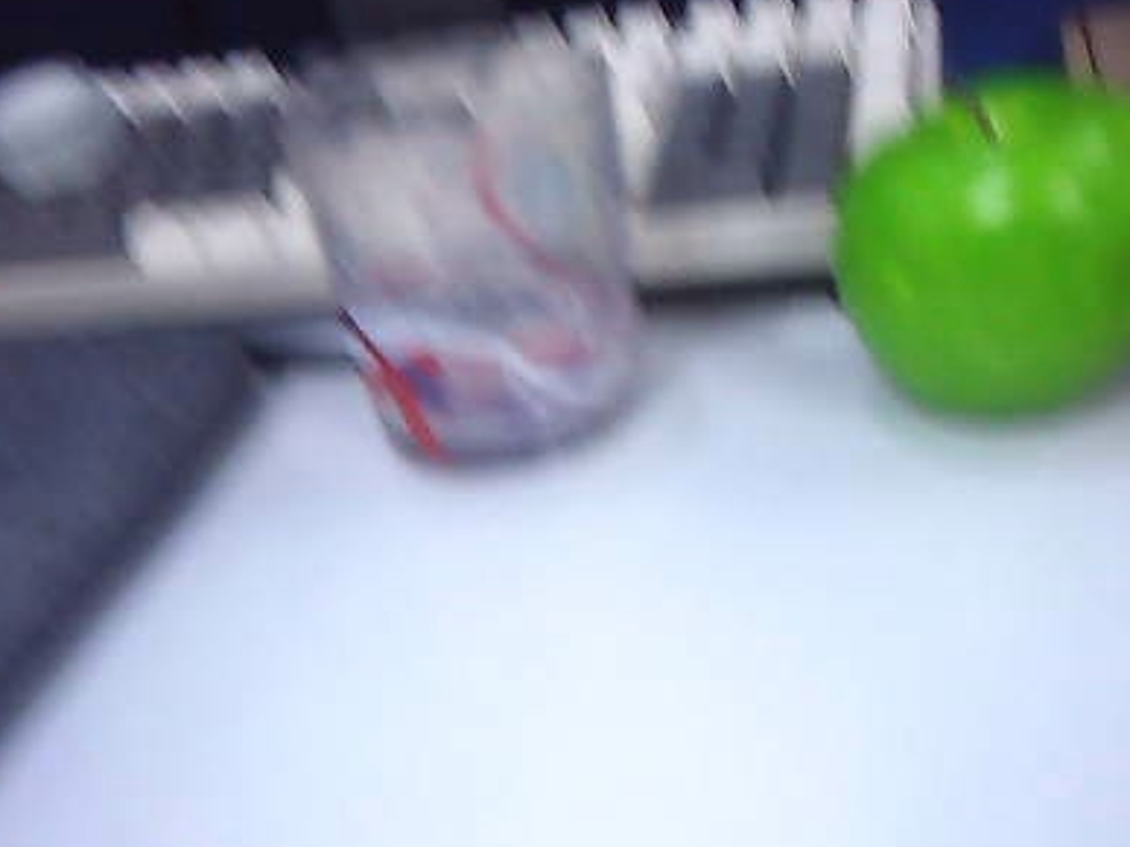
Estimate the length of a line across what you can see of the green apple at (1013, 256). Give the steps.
Actual span ≈ 7.7 cm
Opposite edges: (1013, 77), (1013, 410)
Span in the image = 410 - 77 = 333 px
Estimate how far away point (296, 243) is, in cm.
39.0
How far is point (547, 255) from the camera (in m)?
0.303
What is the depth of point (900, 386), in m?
0.330
